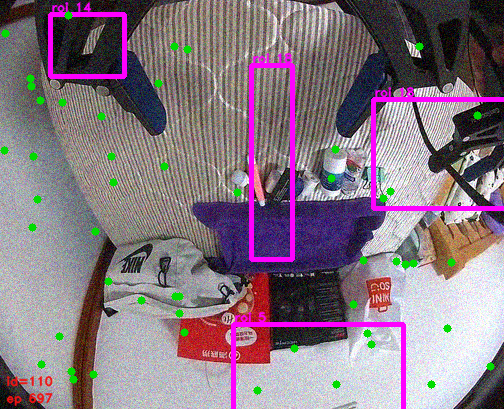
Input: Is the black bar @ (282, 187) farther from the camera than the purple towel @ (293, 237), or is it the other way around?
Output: the purple towel
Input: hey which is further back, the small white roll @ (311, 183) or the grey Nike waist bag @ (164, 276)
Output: the grey Nike waist bag
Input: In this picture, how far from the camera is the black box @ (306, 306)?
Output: approx. 48.2 cm
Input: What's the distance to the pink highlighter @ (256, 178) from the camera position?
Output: approx. 30.0 cm
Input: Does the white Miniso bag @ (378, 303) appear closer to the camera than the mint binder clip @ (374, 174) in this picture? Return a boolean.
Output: false
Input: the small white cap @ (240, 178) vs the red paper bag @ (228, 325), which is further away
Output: the red paper bag
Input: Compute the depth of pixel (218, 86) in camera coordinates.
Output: approx. 22.0 cm
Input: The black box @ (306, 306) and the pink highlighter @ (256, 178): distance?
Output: approx. 39.6 cm
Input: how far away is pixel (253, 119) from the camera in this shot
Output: approx. 25.2 cm
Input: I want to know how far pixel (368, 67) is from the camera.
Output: approx. 5.9 cm
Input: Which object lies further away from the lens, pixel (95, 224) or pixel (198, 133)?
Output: pixel (95, 224)
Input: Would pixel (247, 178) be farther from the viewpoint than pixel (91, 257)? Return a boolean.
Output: false
